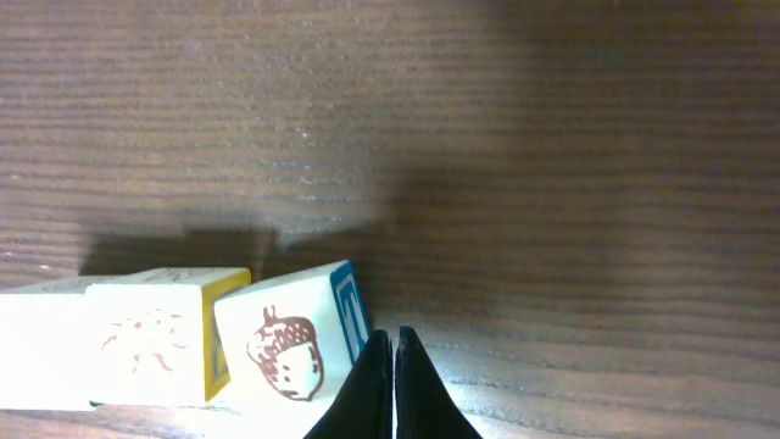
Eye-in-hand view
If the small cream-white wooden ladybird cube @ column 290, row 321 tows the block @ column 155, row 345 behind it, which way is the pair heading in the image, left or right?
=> Right
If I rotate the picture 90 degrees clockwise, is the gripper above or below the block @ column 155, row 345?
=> Below
